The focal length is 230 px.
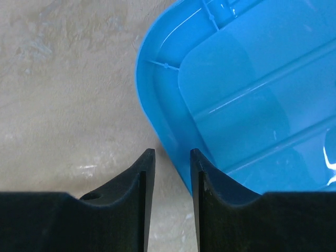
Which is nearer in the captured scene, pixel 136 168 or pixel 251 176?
pixel 136 168

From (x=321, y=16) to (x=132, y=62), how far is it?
117mm

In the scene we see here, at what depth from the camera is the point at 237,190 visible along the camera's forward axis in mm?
79

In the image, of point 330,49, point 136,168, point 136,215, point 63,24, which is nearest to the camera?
point 136,215

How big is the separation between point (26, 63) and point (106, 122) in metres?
0.07

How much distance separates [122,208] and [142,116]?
10.3cm

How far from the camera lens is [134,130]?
158mm

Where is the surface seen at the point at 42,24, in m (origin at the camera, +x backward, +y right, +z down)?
(-0.153, -0.084, -0.068)

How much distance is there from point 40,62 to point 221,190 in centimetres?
14.8

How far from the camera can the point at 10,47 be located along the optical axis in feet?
0.52

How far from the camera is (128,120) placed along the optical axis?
0.16 metres

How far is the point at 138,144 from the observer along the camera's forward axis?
16.0 centimetres

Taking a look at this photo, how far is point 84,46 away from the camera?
0.501 ft

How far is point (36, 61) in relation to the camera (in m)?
0.16

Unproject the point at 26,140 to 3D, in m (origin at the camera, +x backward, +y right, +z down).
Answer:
(-0.167, -0.103, 0.011)

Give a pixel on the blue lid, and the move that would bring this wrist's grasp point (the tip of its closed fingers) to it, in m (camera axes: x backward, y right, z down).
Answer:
[263,94], offset (0.011, 0.056, -0.037)

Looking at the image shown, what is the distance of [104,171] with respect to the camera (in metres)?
0.17
